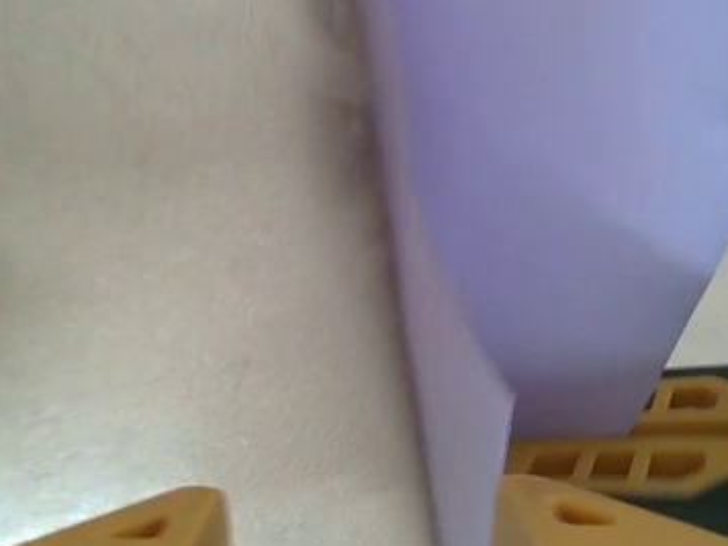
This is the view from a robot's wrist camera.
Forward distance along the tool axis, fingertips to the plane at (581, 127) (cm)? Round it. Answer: 6
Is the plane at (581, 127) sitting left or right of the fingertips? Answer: right
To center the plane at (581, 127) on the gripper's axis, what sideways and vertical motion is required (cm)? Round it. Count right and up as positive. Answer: (4, 3)
